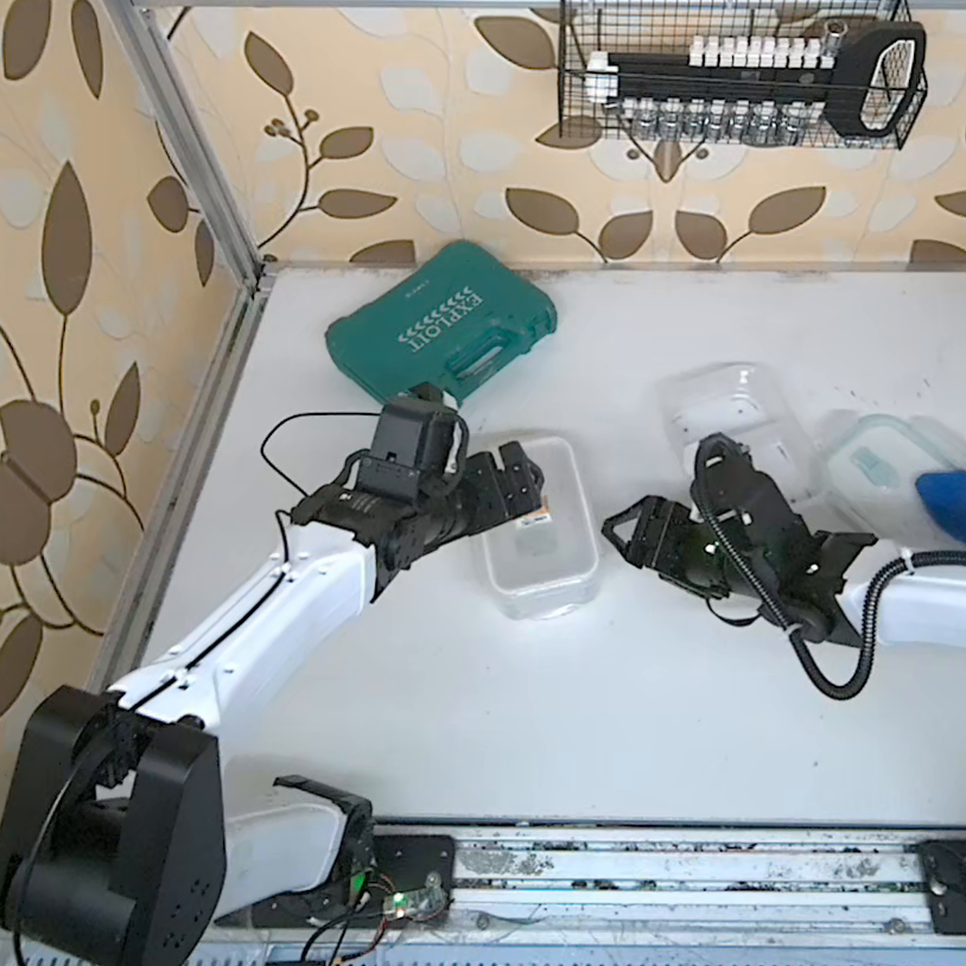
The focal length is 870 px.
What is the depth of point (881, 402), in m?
1.08
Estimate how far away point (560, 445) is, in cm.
95.3
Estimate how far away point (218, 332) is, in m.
1.22
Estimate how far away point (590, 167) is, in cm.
114.1
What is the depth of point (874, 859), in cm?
76.6
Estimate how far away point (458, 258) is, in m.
1.20
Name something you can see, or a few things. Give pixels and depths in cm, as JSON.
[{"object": "aluminium front rail", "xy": [508, 889], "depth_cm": 76.3}, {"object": "black socket set holder", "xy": [728, 86], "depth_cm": 86.4}, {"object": "back black wire basket", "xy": [751, 45], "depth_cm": 82.7}]
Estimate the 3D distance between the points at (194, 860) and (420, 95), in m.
0.84
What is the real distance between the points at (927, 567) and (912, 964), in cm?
37.5
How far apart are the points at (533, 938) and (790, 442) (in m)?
0.56
